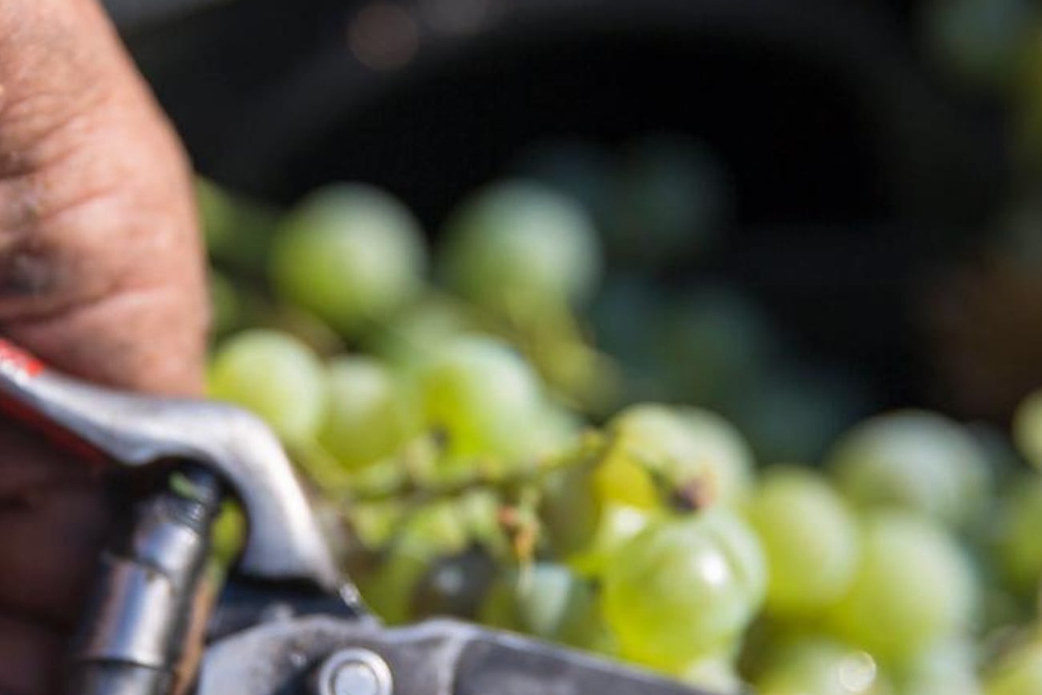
<question>Does the camera see the spot at pixel (1040, 541) from a shorter distance than the single green grape at (684, 587)?
A. No
B. Yes</question>
<answer>A</answer>
<question>Does the camera see the spot at pixel (672, 608) from a shorter distance than the spot at pixel (256, 114)?
A. No
B. Yes</question>
<answer>B</answer>
<question>distance from camera to the spot at pixel (909, 22)?
A. 42 cm
B. 82 cm
C. 158 cm</question>
<answer>A</answer>
<question>Tell me the distance between the spot at pixel (909, 22) and the single green grape at (684, 587).
A. 18 cm
B. 10 cm
C. 6 cm
D. 30 cm</question>
<answer>A</answer>
<question>Tell me how far it is between the spot at pixel (672, 608) and the spot at pixel (256, 114).
A. 9 cm
B. 16 cm</question>
<answer>B</answer>
